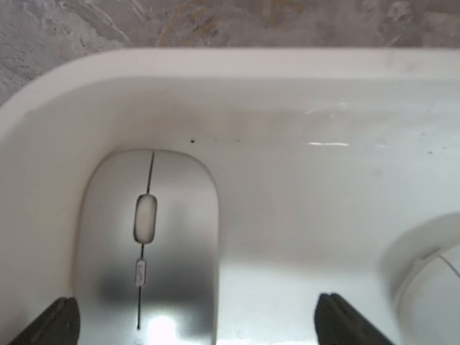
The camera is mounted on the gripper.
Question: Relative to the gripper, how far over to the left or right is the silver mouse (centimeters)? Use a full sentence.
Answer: Centering the tool tip on the silver mouse calls for a sideways translation of 1.8 centimeters left.

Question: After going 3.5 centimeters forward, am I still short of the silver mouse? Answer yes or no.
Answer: No

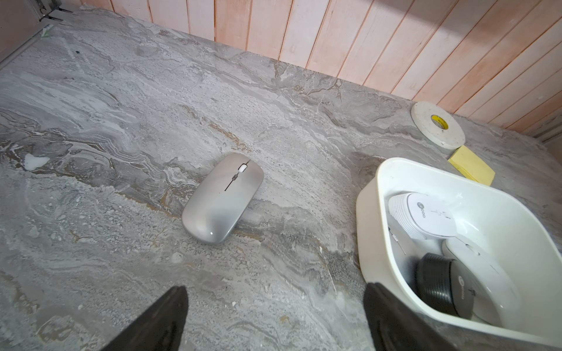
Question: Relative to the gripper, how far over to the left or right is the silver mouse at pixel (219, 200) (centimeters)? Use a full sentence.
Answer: Centering the tool tip on the silver mouse at pixel (219, 200) calls for a sideways translation of 5.9 centimeters left.

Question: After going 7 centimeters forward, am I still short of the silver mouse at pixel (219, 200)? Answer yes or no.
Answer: Yes

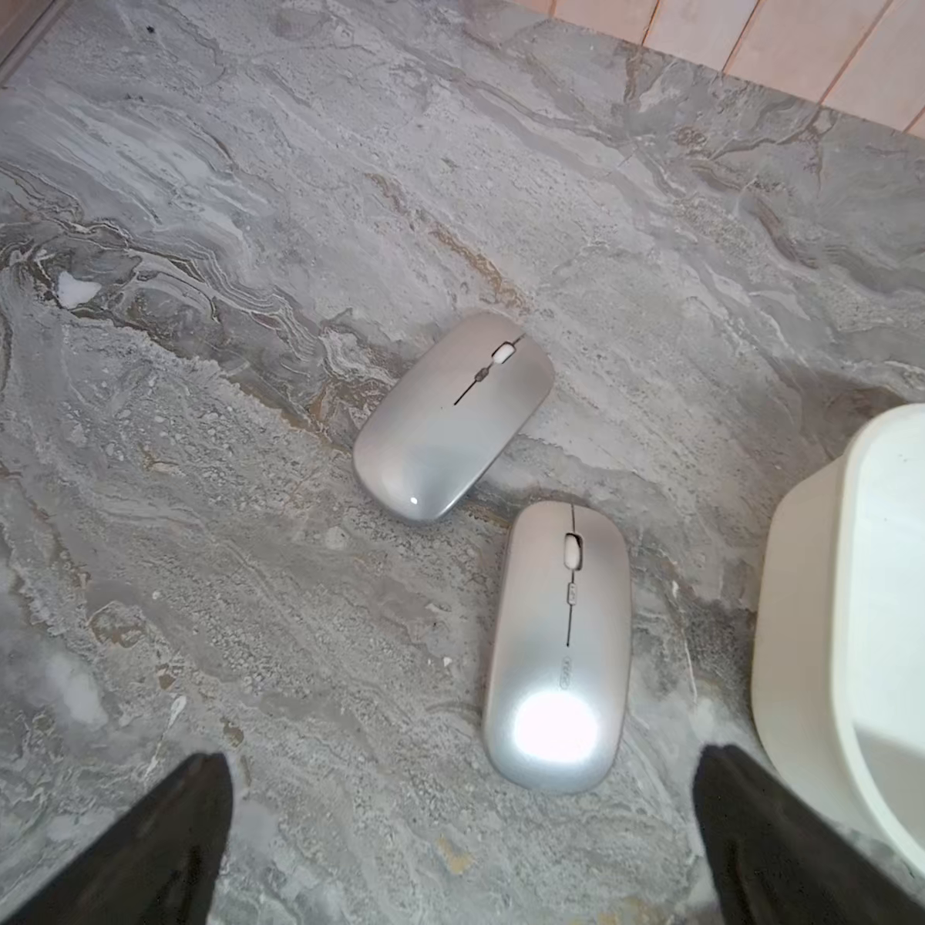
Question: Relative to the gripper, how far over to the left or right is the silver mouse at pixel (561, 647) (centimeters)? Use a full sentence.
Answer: Centering the tool tip on the silver mouse at pixel (561, 647) calls for a sideways translation of 3.8 centimeters right.

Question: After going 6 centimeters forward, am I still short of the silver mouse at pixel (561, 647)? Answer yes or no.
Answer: Yes

